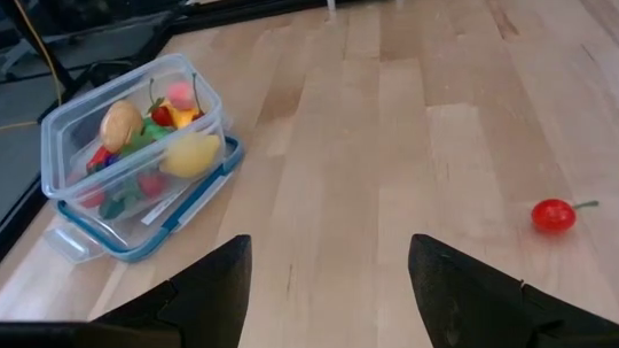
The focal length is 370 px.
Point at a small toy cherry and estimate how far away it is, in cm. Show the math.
Position in the image: (554, 214)
Opposite edges: (564, 201), (564, 230)
Size in pixels = 230 − 201 = 29 px
True size ≈ 1.9 cm
Distance = focal length × true size ÷ size in pixels = 370 × 1.9 ÷ 29 = 24.2 cm
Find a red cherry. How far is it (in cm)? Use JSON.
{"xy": [162, 116], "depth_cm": 39.6}
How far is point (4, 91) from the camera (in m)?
3.113
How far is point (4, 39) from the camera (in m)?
3.370
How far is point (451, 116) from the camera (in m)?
0.357
